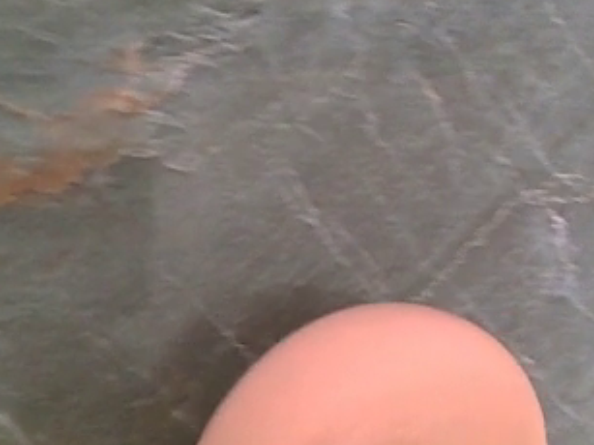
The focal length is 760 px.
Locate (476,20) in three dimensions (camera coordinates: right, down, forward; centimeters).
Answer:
(2.6, -2.9, 11.1)

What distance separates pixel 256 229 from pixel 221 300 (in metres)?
0.010

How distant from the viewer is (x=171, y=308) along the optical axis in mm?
96

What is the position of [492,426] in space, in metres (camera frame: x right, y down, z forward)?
(0.021, 0.022, 0.081)

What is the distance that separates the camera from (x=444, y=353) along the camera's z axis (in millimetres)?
82

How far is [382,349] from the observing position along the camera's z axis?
81 millimetres

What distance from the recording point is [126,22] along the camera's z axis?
9.5cm

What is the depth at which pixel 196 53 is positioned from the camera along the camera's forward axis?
0.321ft

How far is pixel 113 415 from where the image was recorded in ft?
0.307

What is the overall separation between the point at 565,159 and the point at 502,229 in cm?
1.6

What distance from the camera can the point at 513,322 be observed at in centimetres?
11.2

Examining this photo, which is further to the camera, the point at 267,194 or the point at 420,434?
the point at 267,194

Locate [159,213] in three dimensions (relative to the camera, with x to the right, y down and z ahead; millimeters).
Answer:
(-17, -1, 96)

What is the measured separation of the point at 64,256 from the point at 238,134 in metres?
0.026

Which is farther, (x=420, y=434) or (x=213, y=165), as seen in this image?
(x=213, y=165)

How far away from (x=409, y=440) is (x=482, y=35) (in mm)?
63

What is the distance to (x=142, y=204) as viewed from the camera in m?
0.095

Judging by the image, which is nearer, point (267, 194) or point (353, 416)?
point (353, 416)

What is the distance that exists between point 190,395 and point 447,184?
46 mm

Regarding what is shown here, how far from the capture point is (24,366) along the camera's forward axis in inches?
3.57
